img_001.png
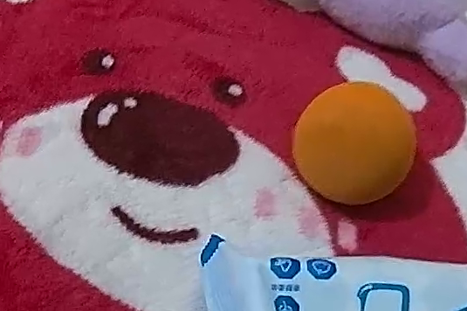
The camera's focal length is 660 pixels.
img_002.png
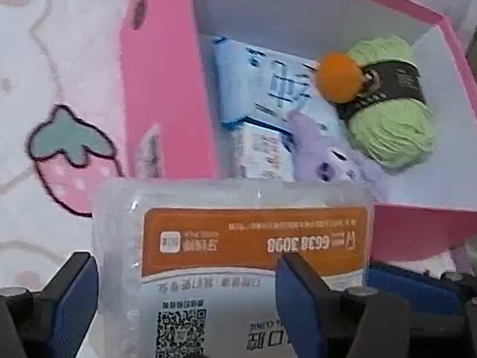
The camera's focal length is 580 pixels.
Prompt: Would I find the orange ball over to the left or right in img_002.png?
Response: right

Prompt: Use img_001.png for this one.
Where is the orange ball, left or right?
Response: right

